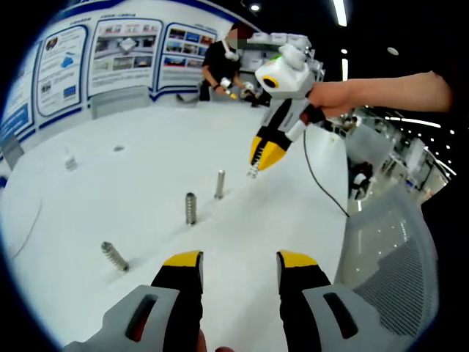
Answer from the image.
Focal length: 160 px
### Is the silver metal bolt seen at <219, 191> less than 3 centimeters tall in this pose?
no

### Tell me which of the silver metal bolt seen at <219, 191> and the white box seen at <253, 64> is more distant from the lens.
the white box

